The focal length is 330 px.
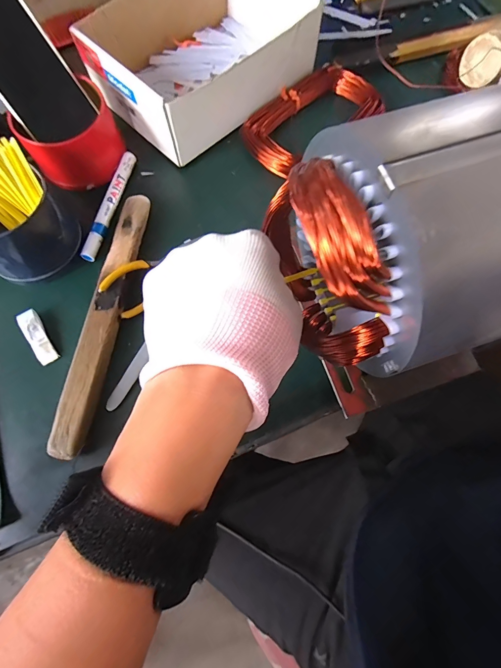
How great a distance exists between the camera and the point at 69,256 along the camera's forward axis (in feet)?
1.164

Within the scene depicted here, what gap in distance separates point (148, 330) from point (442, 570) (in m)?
0.272

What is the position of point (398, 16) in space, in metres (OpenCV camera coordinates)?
(0.222, -0.476, 0.497)

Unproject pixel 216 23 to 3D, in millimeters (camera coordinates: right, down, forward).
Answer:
(-50, -453, 482)

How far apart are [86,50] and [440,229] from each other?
1.457 feet

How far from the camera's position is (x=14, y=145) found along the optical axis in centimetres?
30.9

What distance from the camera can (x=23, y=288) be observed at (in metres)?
0.360

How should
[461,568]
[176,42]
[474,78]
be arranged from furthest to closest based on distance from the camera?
[176,42] > [474,78] > [461,568]

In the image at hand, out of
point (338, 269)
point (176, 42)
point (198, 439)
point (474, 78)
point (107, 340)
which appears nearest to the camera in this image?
point (198, 439)

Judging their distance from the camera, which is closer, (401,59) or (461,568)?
(461,568)

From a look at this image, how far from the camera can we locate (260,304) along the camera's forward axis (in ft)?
0.551

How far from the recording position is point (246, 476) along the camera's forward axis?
17.13 inches

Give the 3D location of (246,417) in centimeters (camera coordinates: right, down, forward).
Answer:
(-0.2, 3.8, 15.0)

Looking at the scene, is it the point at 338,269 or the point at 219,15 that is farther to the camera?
the point at 219,15

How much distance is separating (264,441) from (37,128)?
1.435ft

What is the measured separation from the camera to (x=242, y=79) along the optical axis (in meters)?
0.381

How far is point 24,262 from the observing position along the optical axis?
0.333 metres

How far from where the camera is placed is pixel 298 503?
427 mm

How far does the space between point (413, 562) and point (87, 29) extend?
2.090 ft

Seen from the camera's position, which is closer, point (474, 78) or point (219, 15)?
point (474, 78)

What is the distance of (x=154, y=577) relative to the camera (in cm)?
12.1

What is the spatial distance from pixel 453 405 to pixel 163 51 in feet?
2.045

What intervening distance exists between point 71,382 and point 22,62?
35.2cm
